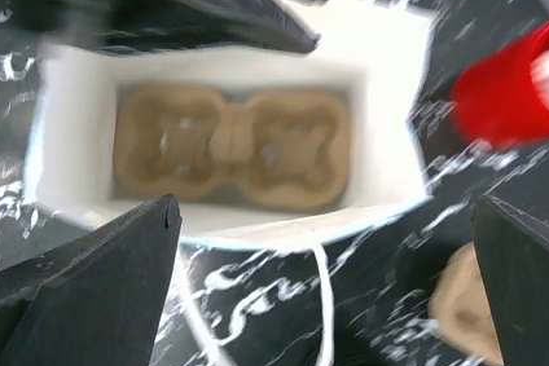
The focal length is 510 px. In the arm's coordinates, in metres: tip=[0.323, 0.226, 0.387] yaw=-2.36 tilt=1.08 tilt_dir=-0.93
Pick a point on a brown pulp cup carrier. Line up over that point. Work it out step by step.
Brown pulp cup carrier: pixel (185, 142)
Where the gripper would land: (264, 221)
Error right in the image ≈ -0.053 m
Error up in the image ≈ 0.086 m
Image right, in the arm's axes = (cos(yaw), sin(yaw)) = (cos(-2.36), sin(-2.36)) = (-0.710, -0.704)
Image up, in the arm's axes = (-sin(yaw), cos(yaw)) = (0.704, -0.710)
Move = error right × image right + error up × image up = -0.053 × (-0.710, -0.704) + 0.086 × (0.704, -0.710) = (0.098, -0.024) m
Target = tip + move = (0.323, 0.226) + (0.098, -0.024) = (0.421, 0.202) m
Distance to move = √(0.098² + (-0.024)²) = 0.101 m
Already lined up (within 0.02 m)? 0.101 ≥ 0.02, so no
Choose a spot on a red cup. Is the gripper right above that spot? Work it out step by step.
Red cup: pixel (499, 107)
Where the gripper would land: (264, 221)
Error right in the image ≈ 0.248 m
Error up in the image ≈ 0.116 m
Image right, in the arm's axes = (cos(yaw), sin(yaw)) = (cos(-2.36), sin(-2.36)) = (-0.710, -0.704)
Image up, in the arm's axes = (-sin(yaw), cos(yaw)) = (0.704, -0.710)
Move = error right × image right + error up × image up = 0.248 × (-0.710, -0.704) + 0.116 × (0.704, -0.710) = (-0.094, -0.257) m
Target = tip + move = (0.323, 0.226) + (-0.094, -0.257) = (0.229, -0.031) m
Distance to move = √((-0.094)² + (-0.257)²) = 0.274 m
Lined up (within 0.02 m)? 0.274 ≥ 0.02, so no
